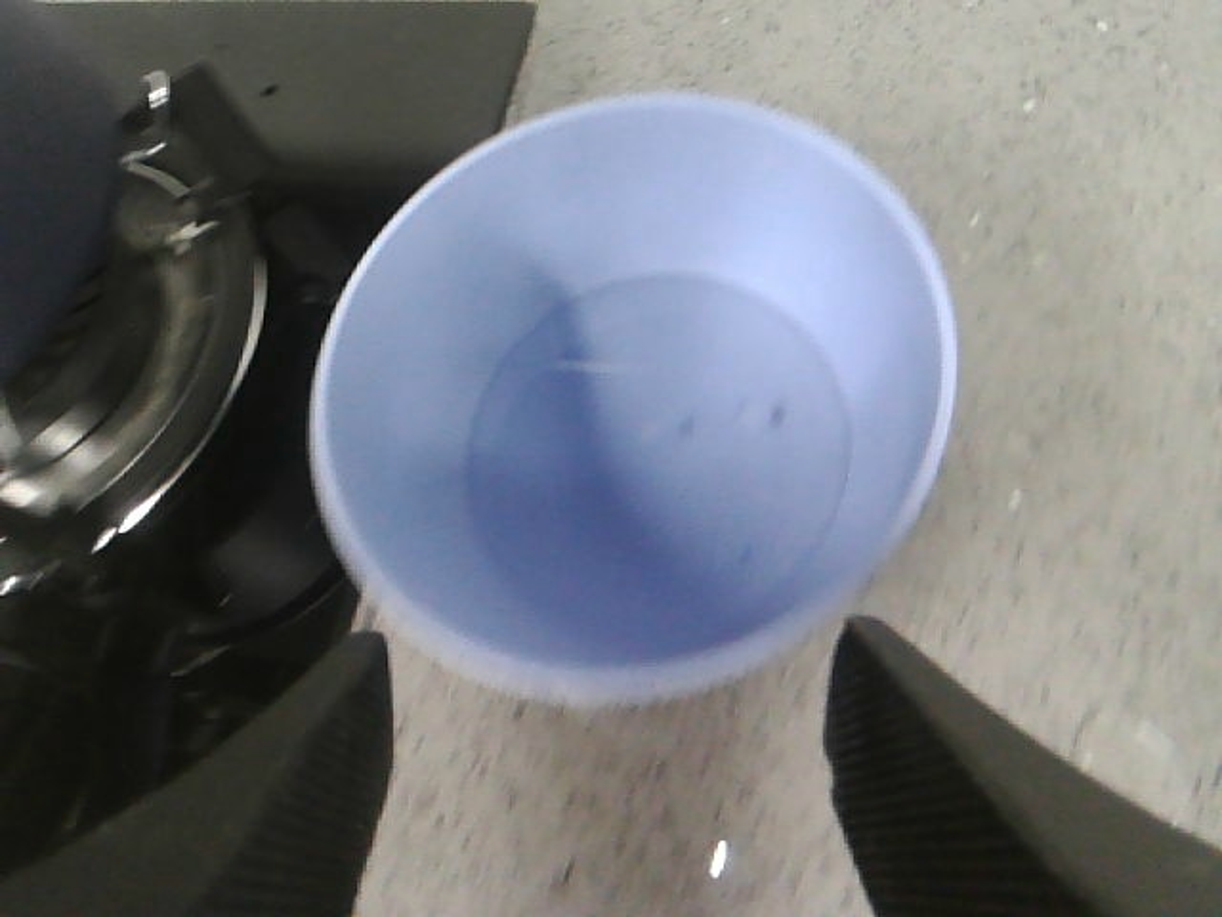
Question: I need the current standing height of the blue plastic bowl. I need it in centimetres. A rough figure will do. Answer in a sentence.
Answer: It's 7 cm tall.

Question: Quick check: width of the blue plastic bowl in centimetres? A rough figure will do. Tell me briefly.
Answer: Around 15 cm across.

